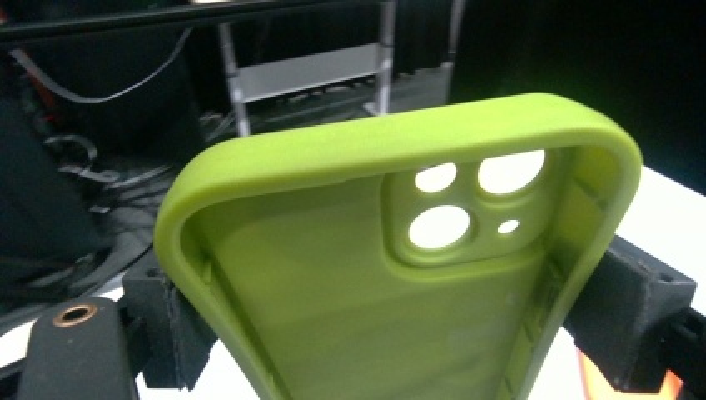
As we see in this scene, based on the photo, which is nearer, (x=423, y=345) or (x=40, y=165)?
(x=423, y=345)

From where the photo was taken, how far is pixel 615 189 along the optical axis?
0.205 ft

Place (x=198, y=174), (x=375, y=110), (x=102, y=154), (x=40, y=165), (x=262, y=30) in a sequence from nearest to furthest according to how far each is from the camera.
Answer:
(x=198, y=174) → (x=40, y=165) → (x=102, y=154) → (x=262, y=30) → (x=375, y=110)

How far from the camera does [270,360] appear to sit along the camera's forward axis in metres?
0.092

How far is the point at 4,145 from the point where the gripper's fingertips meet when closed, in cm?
117.8

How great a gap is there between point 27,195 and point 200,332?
1.237 metres

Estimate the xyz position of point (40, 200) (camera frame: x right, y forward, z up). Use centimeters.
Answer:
(-87.4, 100.3, -0.1)

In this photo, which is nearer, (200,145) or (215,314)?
(215,314)

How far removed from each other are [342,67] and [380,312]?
5.729 feet

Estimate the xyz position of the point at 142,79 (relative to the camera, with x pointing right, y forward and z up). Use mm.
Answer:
(-663, 1130, 381)

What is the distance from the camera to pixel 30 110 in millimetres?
1089

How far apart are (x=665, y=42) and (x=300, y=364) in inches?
49.80

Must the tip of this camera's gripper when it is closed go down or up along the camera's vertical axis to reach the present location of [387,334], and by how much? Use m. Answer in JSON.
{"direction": "down", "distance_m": 0.027}

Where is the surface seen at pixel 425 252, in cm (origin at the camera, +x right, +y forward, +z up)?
(1.6, 8.1, -1.2)

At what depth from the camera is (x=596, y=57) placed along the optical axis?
3.708 feet

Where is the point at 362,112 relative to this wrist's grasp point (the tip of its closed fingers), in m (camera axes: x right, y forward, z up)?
(0.040, 1.869, 0.488)

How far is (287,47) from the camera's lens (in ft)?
5.292

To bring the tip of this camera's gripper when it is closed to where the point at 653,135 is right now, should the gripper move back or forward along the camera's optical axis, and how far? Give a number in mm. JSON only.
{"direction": "forward", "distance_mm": 876}

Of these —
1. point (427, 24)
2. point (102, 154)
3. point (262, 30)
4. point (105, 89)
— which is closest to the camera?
point (105, 89)

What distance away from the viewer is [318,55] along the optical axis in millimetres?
1609

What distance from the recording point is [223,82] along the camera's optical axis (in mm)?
1571

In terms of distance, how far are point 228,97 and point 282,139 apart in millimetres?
1735

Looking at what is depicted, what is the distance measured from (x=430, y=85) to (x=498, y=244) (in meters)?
2.322

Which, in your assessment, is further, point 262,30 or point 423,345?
point 262,30

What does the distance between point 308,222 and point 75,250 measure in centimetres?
137.1

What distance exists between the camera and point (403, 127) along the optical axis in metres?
0.060

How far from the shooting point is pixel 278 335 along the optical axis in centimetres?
8.8
